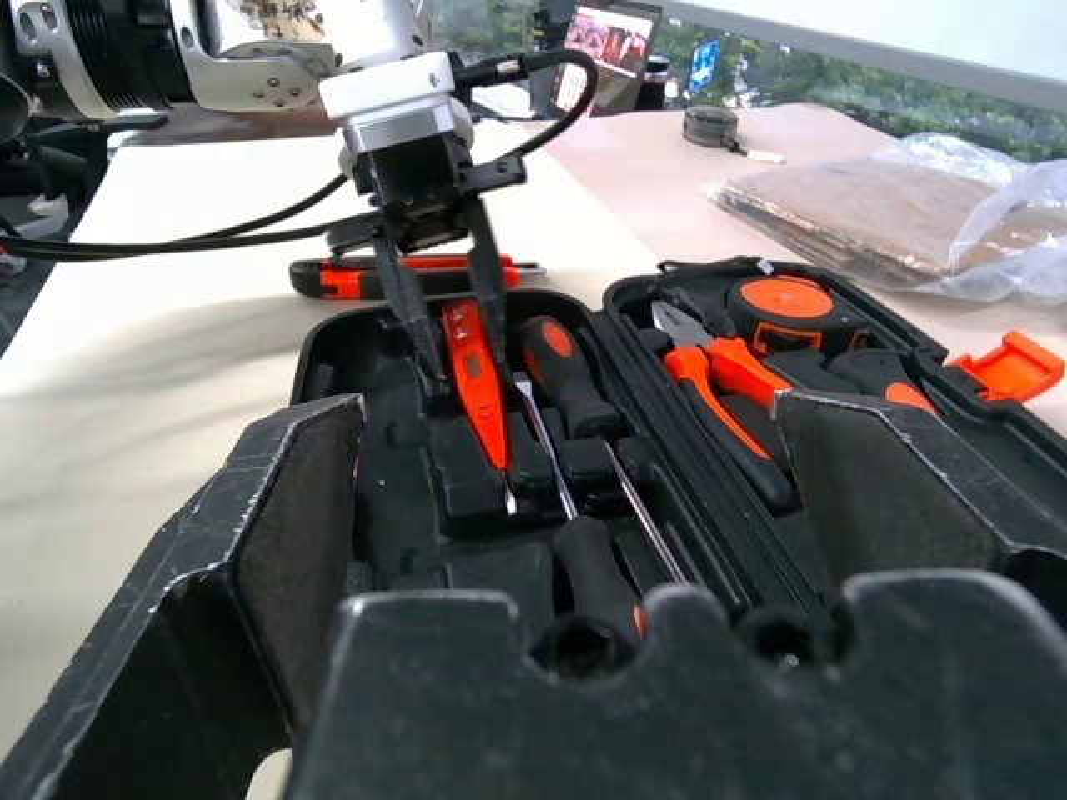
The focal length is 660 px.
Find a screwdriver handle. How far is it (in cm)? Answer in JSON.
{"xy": [557, 365], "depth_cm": 30.1}
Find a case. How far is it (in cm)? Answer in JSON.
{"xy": [936, 604], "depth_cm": 4.8}
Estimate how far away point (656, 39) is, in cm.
97.9
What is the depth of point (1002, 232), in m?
0.42
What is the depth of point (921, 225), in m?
0.44
